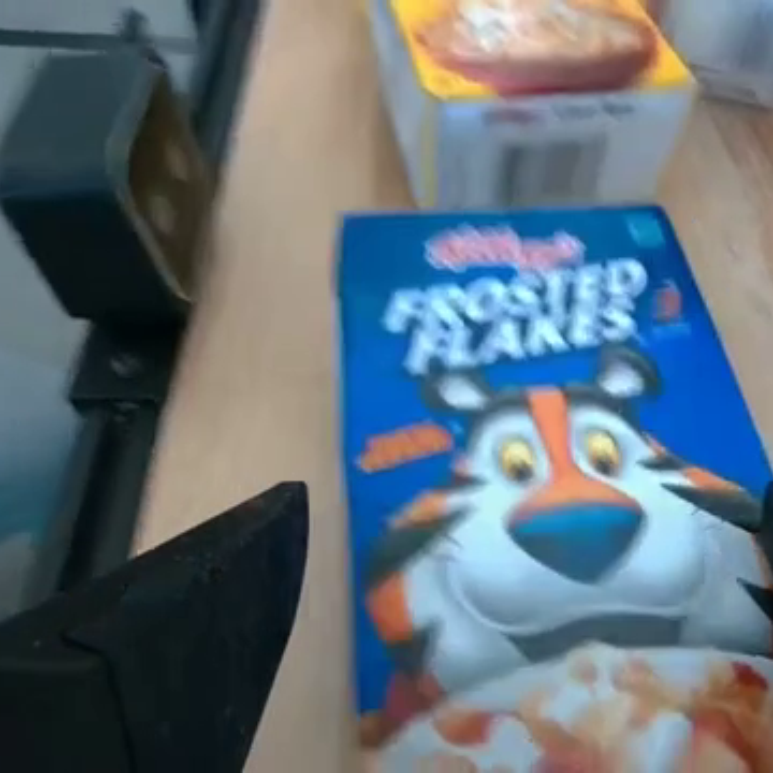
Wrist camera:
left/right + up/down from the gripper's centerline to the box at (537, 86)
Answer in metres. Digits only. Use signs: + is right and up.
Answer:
0.007, 0.066
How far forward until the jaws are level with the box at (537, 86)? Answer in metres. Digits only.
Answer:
0.091
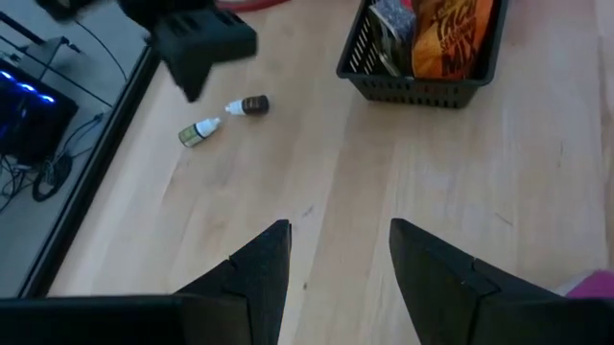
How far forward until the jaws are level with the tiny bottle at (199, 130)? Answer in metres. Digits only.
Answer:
0.237
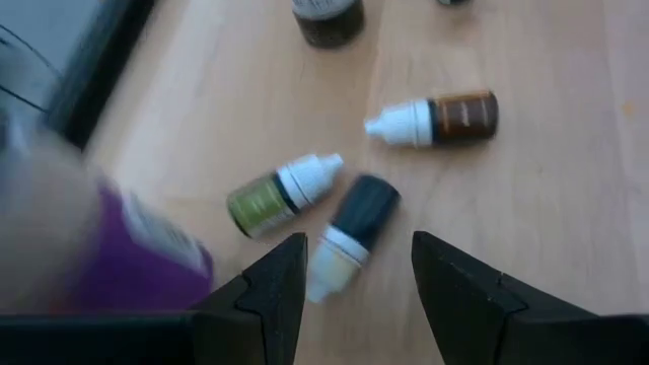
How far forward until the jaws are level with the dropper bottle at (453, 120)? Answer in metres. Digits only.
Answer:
0.021
